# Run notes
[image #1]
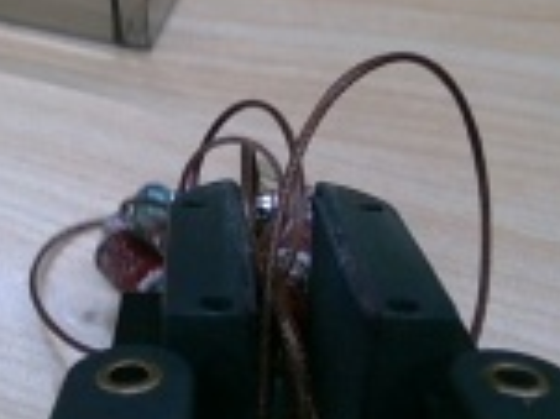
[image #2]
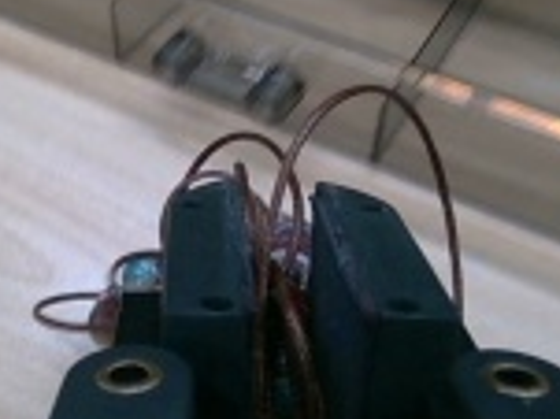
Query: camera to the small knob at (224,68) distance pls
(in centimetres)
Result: about 18.4 centimetres
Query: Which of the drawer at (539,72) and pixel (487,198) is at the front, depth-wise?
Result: pixel (487,198)
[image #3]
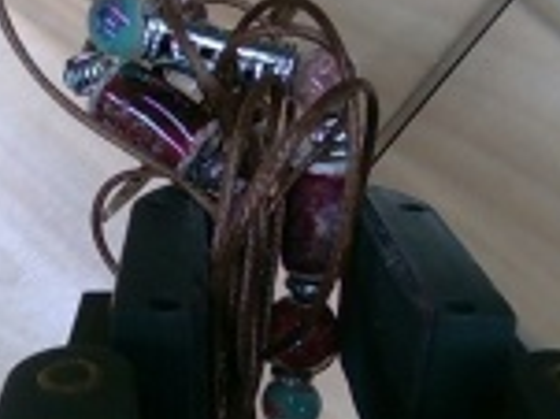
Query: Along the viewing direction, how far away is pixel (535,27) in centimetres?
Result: about 18.0 centimetres
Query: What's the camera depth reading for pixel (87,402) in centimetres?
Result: about 6.6 centimetres
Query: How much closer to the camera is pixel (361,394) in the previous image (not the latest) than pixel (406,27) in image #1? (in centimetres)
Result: 10.9 centimetres
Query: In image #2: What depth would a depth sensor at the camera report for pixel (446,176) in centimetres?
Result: about 18.0 centimetres
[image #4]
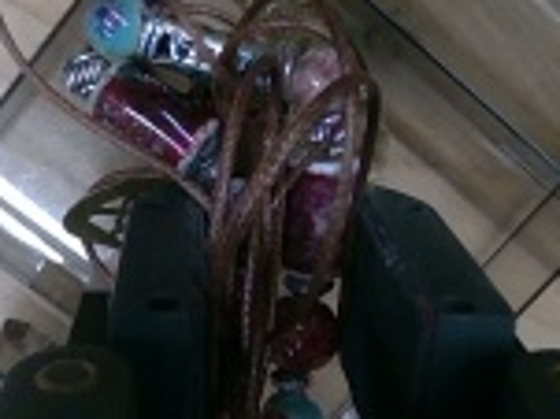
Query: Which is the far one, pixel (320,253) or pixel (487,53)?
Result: pixel (487,53)
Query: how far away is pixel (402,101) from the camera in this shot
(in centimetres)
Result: about 12.5 centimetres
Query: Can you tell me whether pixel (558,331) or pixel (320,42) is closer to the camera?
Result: pixel (320,42)
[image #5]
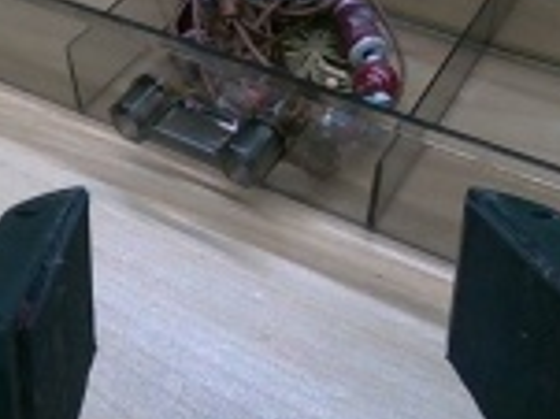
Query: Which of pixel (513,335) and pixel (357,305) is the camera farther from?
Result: pixel (357,305)
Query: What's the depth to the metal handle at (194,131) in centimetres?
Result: about 15.7 centimetres
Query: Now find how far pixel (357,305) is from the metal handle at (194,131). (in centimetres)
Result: about 4.6 centimetres
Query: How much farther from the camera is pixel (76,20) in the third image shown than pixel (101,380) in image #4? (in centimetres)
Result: 10.9 centimetres
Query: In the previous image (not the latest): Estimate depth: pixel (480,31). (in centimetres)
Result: about 12.4 centimetres
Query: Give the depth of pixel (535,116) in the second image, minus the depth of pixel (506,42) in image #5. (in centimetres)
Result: -4.6 centimetres
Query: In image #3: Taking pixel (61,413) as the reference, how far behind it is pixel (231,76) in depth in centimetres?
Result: about 2.3 centimetres
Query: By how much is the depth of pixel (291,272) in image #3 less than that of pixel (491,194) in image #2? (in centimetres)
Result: 8.6 centimetres
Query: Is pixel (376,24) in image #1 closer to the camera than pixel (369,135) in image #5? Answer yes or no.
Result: no
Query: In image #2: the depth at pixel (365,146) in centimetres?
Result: about 18.5 centimetres
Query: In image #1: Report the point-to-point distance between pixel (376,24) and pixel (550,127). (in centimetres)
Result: about 4.5 centimetres
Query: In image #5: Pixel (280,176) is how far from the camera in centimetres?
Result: about 16.1 centimetres
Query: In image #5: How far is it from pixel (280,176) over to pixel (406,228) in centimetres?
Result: about 2.7 centimetres
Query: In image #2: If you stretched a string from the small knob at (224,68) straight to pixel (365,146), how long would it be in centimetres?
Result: about 3.6 centimetres
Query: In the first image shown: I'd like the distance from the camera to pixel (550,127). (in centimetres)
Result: about 17.2 centimetres
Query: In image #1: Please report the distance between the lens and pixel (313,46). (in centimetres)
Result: about 18.1 centimetres
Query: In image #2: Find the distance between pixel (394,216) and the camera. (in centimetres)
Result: about 9.8 centimetres
